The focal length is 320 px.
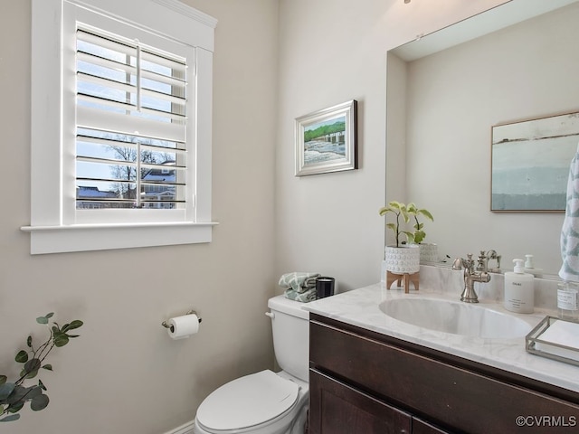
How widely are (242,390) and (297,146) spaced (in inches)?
49.6

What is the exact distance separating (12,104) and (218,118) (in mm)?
835

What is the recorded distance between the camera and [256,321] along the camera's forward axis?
1.89 meters

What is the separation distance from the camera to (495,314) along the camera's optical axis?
1.02 m

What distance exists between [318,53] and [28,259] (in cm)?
161

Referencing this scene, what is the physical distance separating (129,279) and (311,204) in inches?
37.8

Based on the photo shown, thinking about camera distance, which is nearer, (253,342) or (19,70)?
(19,70)

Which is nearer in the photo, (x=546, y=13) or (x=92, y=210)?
(x=546, y=13)

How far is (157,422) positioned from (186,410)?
14 cm

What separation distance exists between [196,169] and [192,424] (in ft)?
4.22

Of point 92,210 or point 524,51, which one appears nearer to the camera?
point 524,51

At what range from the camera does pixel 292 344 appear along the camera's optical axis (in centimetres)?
154

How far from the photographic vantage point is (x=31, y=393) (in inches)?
41.4

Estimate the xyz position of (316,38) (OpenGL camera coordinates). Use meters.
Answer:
(0.14, 0.96, -1.74)

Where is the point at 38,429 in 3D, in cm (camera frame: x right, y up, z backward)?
(-95, -80, -122)

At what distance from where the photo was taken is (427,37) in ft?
4.29

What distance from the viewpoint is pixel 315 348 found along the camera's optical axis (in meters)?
1.08

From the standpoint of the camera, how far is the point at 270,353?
196 cm

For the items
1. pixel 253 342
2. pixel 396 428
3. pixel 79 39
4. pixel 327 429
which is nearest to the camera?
pixel 396 428

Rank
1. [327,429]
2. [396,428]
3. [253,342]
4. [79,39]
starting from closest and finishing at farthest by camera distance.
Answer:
[396,428]
[327,429]
[79,39]
[253,342]

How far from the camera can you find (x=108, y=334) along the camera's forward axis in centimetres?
137

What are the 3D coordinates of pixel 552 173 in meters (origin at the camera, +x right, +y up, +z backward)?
(0.86, 0.14, -1.05)

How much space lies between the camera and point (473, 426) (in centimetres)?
71
